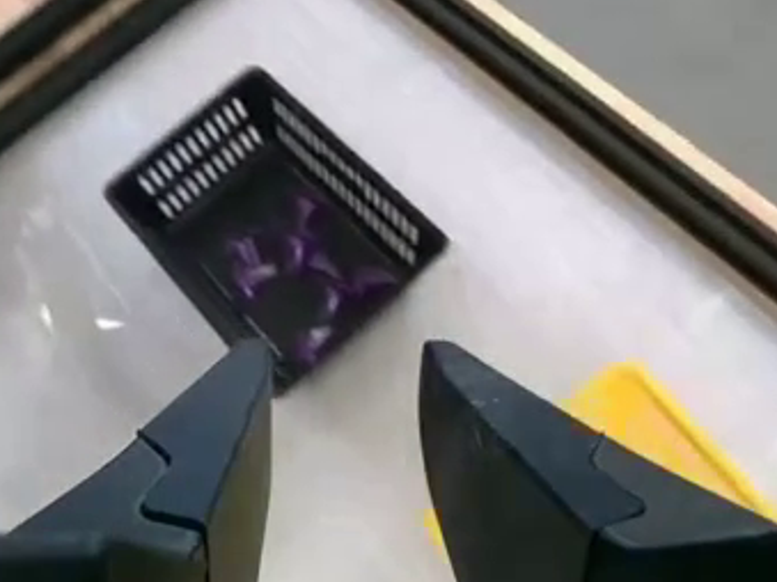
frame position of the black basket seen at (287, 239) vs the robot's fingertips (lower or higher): Higher
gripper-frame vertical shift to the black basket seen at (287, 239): 3 in down
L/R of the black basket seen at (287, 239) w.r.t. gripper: Left
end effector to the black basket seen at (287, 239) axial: 12 in
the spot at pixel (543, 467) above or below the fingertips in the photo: Below
